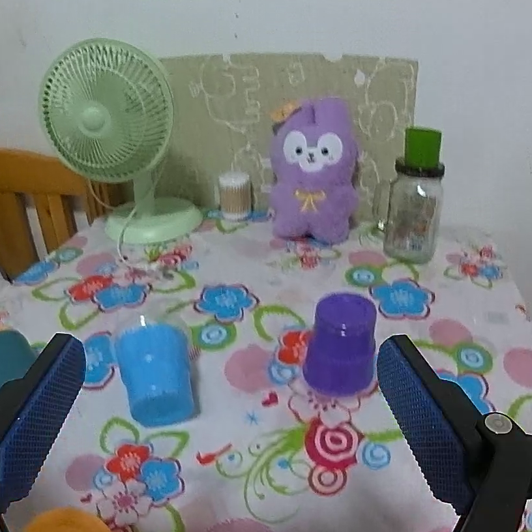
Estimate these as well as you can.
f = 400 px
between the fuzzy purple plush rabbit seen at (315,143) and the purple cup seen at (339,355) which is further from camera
the fuzzy purple plush rabbit
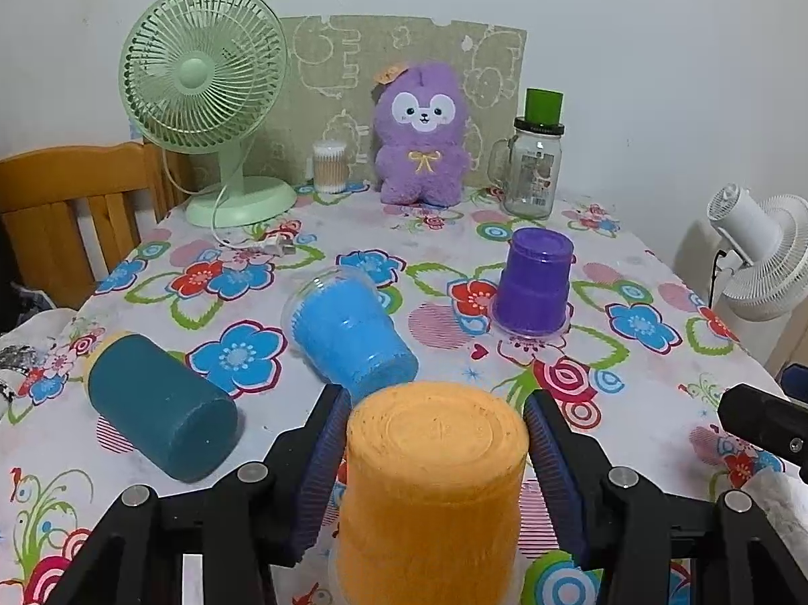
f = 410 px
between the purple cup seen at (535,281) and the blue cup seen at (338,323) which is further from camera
the purple cup
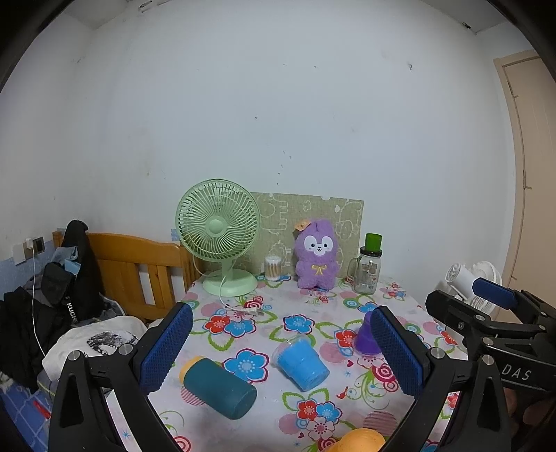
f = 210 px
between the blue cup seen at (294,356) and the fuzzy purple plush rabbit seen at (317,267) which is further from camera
the fuzzy purple plush rabbit
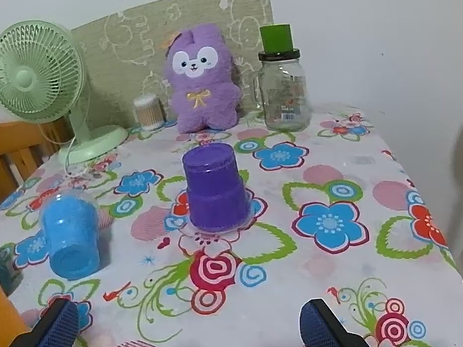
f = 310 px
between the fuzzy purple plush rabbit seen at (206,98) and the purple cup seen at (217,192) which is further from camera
the fuzzy purple plush rabbit
